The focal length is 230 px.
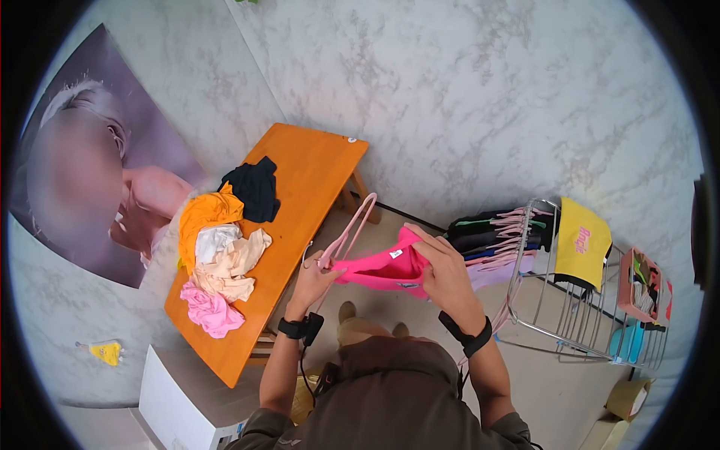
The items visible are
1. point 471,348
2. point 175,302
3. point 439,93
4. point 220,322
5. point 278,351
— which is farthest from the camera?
point 175,302

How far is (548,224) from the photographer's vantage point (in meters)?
0.758

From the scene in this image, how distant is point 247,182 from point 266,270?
42.0 centimetres

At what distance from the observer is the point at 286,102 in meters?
1.009

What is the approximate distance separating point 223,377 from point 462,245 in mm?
1038

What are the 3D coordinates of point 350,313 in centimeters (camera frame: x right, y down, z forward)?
(-5.7, 50.7, 137.5)

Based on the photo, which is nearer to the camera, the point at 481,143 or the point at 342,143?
the point at 481,143

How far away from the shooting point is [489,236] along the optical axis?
0.723m

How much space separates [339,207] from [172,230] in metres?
0.989

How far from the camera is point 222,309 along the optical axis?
2.281 feet

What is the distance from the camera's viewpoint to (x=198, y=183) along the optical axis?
32.76 inches

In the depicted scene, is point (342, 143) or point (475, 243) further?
point (342, 143)

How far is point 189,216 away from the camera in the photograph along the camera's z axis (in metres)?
0.796

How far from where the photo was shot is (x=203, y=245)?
2.498 ft

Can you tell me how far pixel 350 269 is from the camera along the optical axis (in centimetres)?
45.9

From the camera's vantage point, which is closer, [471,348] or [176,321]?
[471,348]

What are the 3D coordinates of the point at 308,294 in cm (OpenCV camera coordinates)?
(-9.5, 11.4, 40.7)

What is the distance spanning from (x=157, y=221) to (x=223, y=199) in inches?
12.92

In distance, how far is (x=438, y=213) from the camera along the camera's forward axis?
1339 millimetres

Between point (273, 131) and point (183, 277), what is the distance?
85.3 centimetres

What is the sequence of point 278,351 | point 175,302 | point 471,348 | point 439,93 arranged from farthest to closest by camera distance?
point 175,302 → point 439,93 → point 278,351 → point 471,348

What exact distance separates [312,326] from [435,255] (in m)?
0.292

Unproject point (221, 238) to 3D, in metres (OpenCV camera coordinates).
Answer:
(-0.535, 0.024, 0.779)
